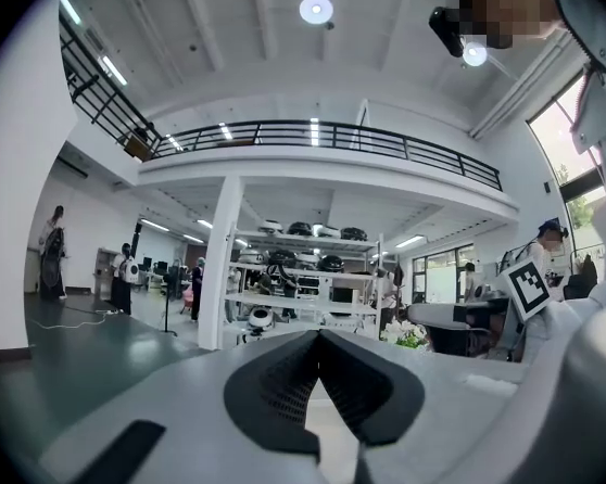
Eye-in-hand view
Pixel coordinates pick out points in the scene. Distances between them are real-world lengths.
range pixel x=273, y=195 to pixel x=449, y=254 = 5.5 metres.
depth of pixel x=279, y=160 = 2.2 metres.
dist pixel x=279, y=160 to pixel x=234, y=226 = 1.1 metres.
farther one between pixel x=181, y=343 and pixel x=235, y=123 = Pixel x=235, y=123.
depth at pixel x=449, y=254 = 4.1 metres.
direct distance pixel x=172, y=192–pixel x=235, y=123 = 2.1 metres.
